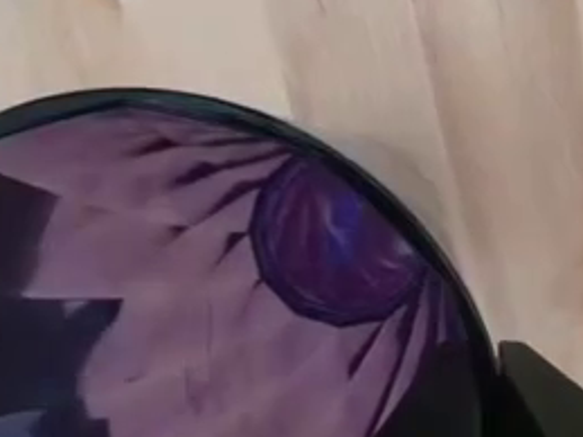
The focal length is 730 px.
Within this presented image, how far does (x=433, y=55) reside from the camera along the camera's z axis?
22.7 centimetres

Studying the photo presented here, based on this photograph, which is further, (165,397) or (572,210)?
(572,210)

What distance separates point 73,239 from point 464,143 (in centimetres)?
13.0

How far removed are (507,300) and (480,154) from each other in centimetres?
5.0

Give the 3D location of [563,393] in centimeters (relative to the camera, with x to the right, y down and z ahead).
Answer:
(3.1, 2.0, 7.9)

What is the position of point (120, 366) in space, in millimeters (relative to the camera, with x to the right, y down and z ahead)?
(-32, 29, 149)

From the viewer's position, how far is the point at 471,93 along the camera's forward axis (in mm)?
226

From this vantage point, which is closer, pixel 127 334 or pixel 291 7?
pixel 127 334

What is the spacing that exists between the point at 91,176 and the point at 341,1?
0.12 m

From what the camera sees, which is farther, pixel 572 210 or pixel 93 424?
pixel 572 210

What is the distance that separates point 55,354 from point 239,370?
3.4 cm

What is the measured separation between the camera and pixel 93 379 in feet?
0.48

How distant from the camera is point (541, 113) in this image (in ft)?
0.73

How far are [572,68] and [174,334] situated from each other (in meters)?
0.15

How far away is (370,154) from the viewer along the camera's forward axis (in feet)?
0.78

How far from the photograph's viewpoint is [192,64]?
0.25 metres

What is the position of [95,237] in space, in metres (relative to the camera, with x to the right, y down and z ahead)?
(-0.036, 0.004, 0.147)

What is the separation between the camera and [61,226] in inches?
5.72

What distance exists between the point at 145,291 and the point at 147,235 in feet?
0.04

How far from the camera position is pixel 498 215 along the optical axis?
0.756 feet

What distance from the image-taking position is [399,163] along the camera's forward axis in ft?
0.77
